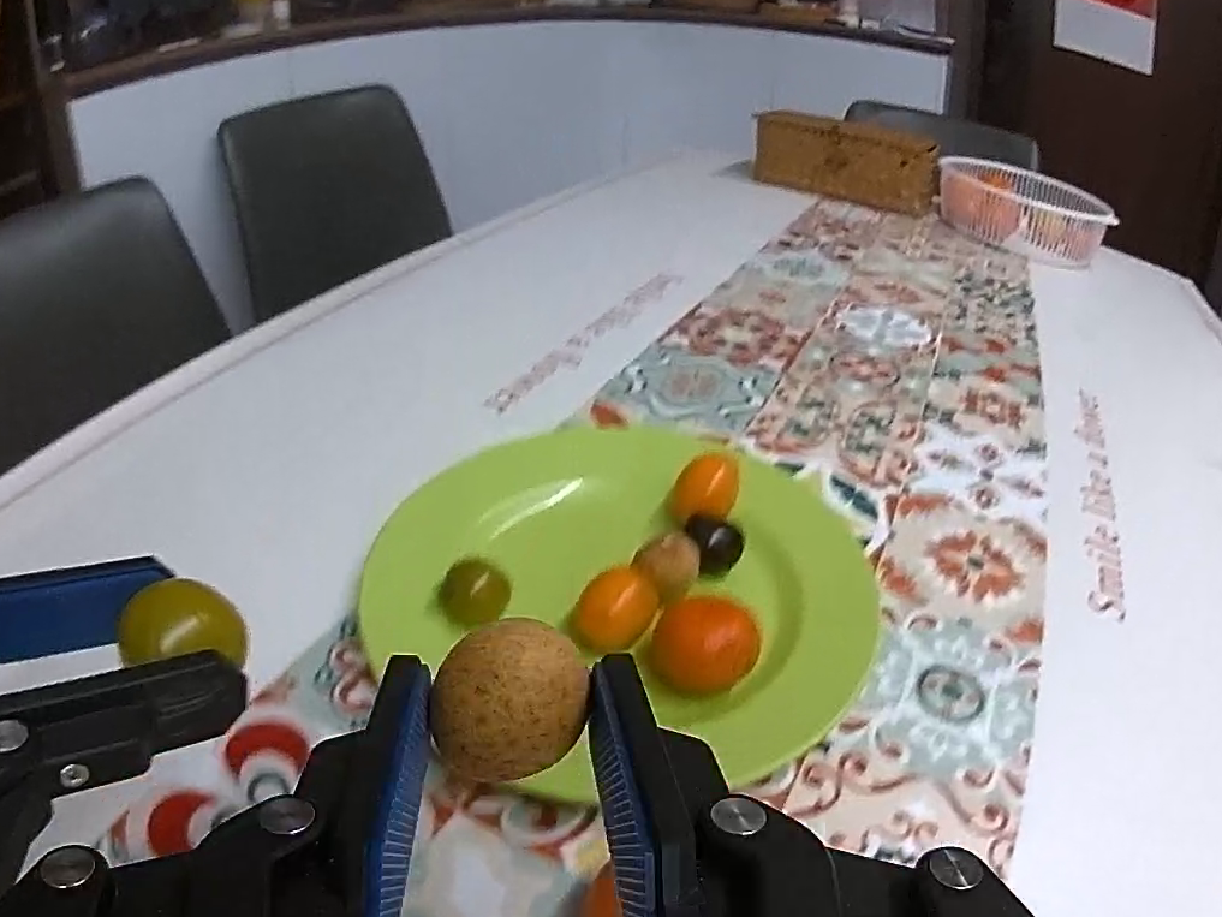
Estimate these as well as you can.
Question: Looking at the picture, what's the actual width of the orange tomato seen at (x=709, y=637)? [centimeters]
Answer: Roughly 4 centimeters.

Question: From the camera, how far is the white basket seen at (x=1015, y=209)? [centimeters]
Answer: That's 70 centimeters.

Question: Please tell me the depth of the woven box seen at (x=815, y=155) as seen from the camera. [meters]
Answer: Close to 0.88 meters.

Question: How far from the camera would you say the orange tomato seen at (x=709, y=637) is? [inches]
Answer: Estimated at 10 inches.

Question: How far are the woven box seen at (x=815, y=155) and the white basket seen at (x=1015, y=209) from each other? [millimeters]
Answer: I'd say 290 millimeters.

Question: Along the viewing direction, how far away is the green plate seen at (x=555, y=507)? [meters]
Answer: The depth is 0.37 meters.

